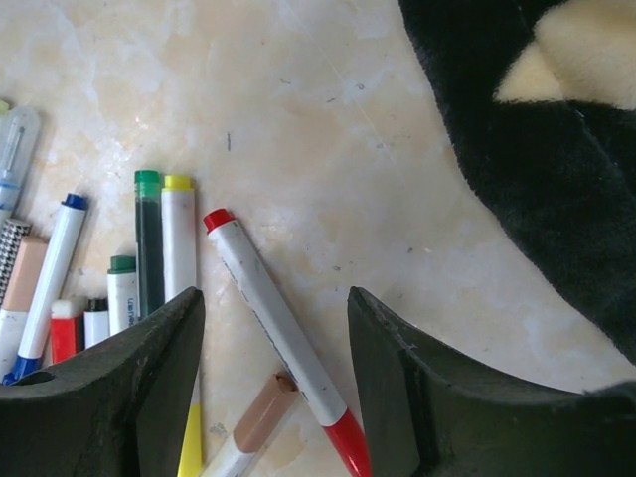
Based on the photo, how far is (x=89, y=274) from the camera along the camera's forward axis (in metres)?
0.18

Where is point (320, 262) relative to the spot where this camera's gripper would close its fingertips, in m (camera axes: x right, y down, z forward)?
(0.016, -0.012, 0.023)

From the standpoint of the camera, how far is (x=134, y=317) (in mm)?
168

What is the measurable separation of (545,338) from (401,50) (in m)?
0.12

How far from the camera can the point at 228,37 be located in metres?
0.17

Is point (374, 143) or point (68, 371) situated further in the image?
point (374, 143)

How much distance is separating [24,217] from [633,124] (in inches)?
8.54

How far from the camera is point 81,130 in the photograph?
0.18m

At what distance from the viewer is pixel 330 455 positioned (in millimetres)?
172

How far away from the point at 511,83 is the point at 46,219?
7.28 inches

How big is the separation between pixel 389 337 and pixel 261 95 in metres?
0.11

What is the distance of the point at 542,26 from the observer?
12.1cm

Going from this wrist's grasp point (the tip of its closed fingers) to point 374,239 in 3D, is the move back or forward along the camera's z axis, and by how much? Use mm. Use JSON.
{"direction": "forward", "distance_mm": 21}

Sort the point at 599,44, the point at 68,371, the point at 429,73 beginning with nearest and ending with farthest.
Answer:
the point at 68,371
the point at 599,44
the point at 429,73

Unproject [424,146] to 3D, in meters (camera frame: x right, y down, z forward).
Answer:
(0.041, -0.035, 0.168)

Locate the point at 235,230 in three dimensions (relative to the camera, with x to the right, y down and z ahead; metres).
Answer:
(-0.033, -0.003, 0.168)

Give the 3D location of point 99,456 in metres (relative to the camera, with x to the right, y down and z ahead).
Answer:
(-0.034, 0.034, 0.063)

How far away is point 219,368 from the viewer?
0.570 feet

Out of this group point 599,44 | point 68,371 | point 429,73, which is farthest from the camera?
point 429,73

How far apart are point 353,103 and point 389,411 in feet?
0.39

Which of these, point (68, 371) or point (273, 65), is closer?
point (68, 371)

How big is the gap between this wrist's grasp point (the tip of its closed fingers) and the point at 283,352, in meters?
0.03

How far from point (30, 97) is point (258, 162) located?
10.6 cm

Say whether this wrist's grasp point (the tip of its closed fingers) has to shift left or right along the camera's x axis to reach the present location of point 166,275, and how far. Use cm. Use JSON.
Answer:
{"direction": "left", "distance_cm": 4.5}

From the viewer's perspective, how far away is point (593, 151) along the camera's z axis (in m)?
0.12

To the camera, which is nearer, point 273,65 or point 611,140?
point 611,140

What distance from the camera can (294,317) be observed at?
17.2 cm
